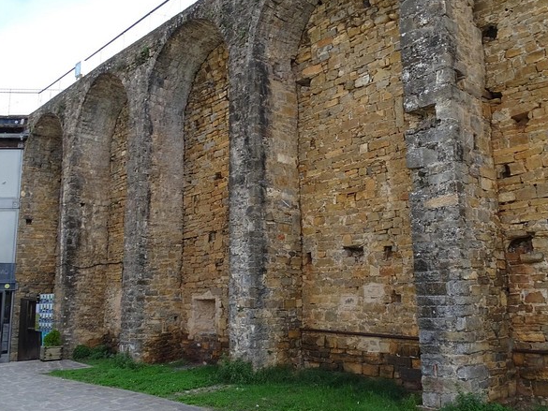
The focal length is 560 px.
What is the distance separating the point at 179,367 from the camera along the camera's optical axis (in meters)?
11.5

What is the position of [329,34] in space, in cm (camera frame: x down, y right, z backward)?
(-301, 97, -976)

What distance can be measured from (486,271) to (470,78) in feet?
8.11

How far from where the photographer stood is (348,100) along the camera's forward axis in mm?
9241

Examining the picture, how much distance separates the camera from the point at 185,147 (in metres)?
13.1

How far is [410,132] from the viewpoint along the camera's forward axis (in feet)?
23.0

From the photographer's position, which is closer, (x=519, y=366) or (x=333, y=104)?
(x=519, y=366)

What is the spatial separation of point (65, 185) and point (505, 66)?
11932mm

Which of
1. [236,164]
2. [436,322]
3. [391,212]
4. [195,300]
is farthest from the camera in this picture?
[195,300]

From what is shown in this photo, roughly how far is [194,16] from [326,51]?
3.46m

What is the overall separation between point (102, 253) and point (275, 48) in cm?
822

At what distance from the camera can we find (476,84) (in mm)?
7137

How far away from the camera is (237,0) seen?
1064 centimetres

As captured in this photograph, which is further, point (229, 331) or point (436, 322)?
point (229, 331)

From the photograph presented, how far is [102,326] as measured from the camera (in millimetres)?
15214

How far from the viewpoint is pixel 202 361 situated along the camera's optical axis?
457 inches

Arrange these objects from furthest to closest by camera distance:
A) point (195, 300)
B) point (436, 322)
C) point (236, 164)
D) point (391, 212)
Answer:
point (195, 300), point (236, 164), point (391, 212), point (436, 322)

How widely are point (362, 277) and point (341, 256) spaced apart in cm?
57

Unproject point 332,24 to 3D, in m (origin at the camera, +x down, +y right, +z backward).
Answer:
(-3.16, 1.02, -9.73)

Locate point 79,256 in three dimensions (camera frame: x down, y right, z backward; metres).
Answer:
(1.36, -5.16, -15.26)

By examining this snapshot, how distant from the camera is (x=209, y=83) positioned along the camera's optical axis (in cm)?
1263

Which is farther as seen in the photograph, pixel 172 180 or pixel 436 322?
pixel 172 180

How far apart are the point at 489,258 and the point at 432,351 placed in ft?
4.36
